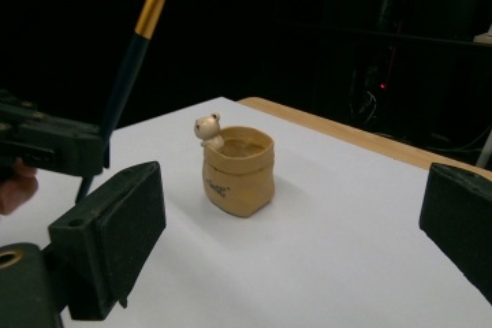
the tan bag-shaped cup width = 8 centimetres
